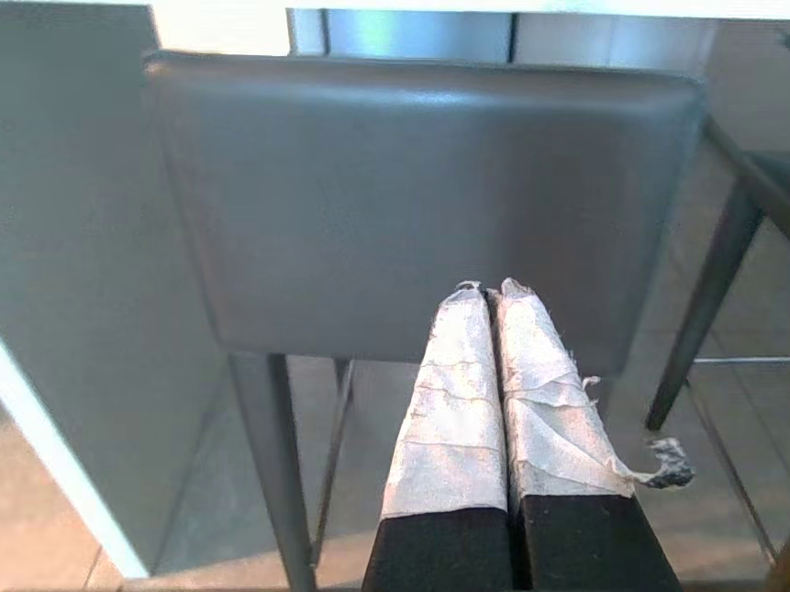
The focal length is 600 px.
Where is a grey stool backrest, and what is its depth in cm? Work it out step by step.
Pixel: (383, 180)
Opposite edges: (179, 203), (663, 224)
Apparent size = √((663 − 179)² + (224 − 203)²) = 484 px
Physical size ≈ 35.5 cm
Distance = focal length × physical size ÷ apparent size = 600 × 35.5 ÷ 484 = 44.0 cm
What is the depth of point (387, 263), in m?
0.467
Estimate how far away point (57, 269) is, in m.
0.694
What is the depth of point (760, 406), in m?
1.225
